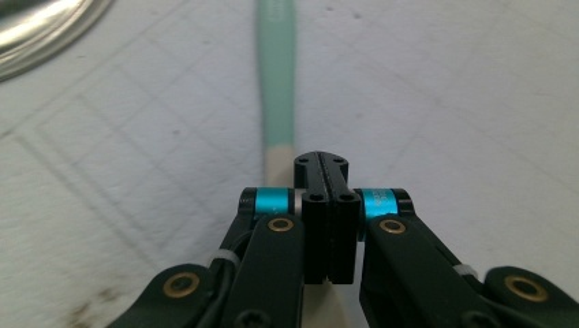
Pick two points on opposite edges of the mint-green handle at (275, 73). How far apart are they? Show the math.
Real span ~ 1.5 cm
Endpoints: (260, 73), (294, 73)
Span in the image = 294 - 260 = 34 px
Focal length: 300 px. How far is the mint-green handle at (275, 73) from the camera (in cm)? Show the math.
Distance from the camera = focal length * real span / span in the image = 300 * 1.5 / 34 = 13.2 cm
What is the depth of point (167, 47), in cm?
13.4
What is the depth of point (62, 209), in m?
0.10
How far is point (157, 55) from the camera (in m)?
0.13
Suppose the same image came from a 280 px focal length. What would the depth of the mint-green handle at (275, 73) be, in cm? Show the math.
Distance from the camera = focal length * real span / span in the image = 280 * 1.5 / 34 = 12.4 cm
